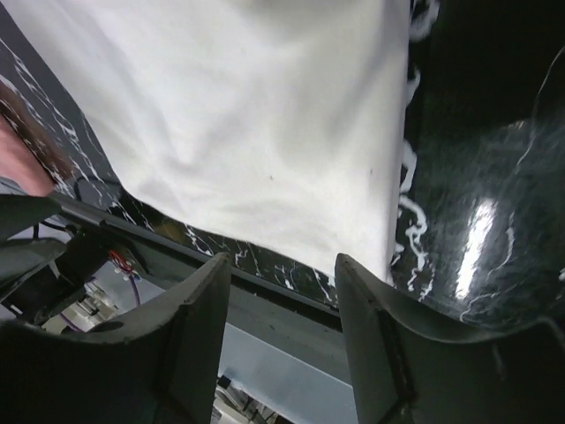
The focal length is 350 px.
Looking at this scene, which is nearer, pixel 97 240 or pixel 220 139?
pixel 220 139

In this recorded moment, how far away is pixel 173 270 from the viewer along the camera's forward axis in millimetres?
463

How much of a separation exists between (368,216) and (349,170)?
0.030m

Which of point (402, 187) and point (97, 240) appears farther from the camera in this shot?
point (97, 240)

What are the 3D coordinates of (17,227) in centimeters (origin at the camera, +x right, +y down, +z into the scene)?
(-18.2, 0.8, 23.2)

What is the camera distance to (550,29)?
0.106 metres

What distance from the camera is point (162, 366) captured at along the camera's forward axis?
6.9cm

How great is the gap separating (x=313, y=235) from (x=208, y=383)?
13.2 centimetres

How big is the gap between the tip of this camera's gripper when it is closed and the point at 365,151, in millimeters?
65

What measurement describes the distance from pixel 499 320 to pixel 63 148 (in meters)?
0.442

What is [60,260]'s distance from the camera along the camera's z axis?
1.623 feet

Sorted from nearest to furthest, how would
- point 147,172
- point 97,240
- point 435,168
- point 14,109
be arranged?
1. point 435,168
2. point 147,172
3. point 14,109
4. point 97,240

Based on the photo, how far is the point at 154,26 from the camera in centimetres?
17.2

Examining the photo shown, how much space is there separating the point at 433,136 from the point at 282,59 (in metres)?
0.074

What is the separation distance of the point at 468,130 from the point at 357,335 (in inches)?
3.71

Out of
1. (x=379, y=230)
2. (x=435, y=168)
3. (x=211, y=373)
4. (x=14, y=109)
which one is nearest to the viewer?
(x=211, y=373)

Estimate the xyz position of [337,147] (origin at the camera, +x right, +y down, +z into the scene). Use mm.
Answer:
(26, -34, 171)

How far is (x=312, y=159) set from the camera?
18.4 centimetres

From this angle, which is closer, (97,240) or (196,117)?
(196,117)

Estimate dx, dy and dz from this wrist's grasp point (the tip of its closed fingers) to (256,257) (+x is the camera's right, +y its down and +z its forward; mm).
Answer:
(-25, 19, 167)

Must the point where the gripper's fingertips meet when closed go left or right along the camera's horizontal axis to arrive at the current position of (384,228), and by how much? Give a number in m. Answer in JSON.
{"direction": "right", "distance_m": 0.054}

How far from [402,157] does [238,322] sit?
36.9 centimetres

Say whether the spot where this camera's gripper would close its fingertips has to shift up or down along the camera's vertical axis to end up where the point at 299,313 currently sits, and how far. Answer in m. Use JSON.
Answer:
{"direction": "down", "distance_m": 0.079}

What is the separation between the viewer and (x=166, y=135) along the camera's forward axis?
0.777 ft

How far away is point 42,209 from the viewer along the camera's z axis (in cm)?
23.9

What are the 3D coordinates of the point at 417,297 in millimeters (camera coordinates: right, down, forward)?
(88, 55, 232)

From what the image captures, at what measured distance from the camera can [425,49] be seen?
0.128 meters
